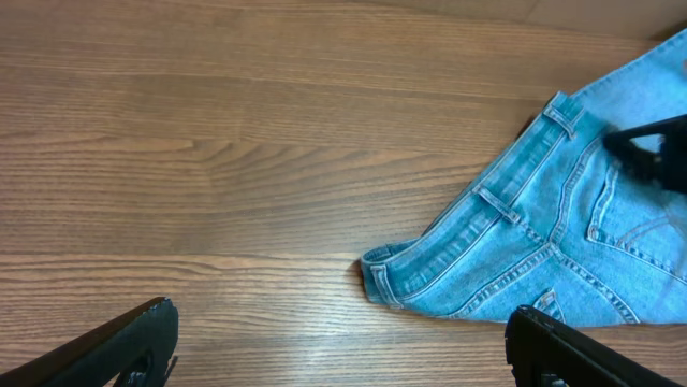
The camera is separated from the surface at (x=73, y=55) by 38 centimeters.
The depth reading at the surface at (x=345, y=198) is 36 centimeters.
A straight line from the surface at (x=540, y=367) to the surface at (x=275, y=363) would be 25 centimeters long.
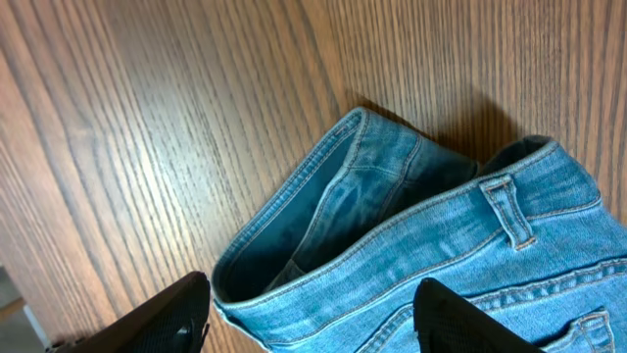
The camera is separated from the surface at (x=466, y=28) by 17 centimeters.
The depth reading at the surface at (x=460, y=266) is 15 centimeters.
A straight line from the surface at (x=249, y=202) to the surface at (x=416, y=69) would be 13 centimeters long.
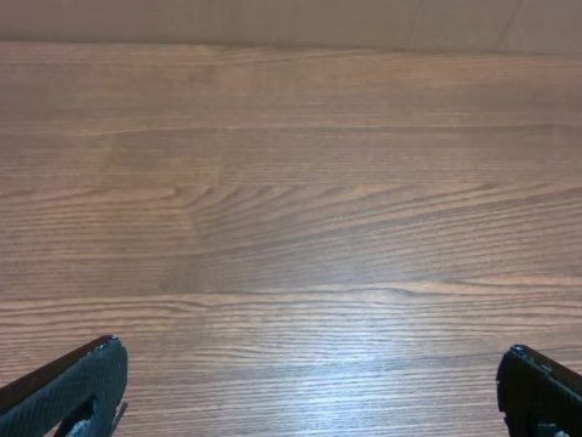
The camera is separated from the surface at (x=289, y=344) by 35 centimeters.
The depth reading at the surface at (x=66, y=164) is 44 centimeters.
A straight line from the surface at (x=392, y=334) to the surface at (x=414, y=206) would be 15 centimeters long.
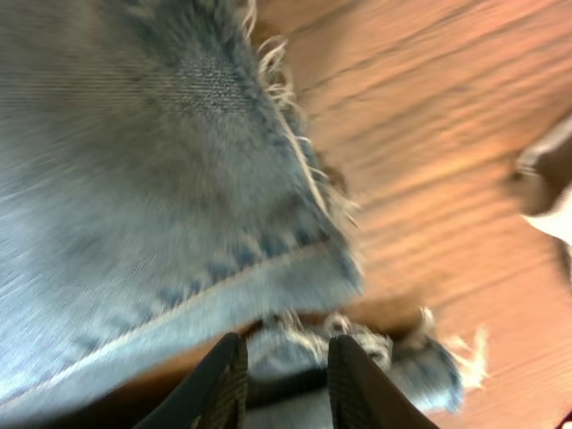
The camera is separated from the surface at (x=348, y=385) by 7 centimeters.
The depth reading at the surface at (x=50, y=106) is 8 centimeters.
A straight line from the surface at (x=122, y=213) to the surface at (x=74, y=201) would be 1 centimeter long.
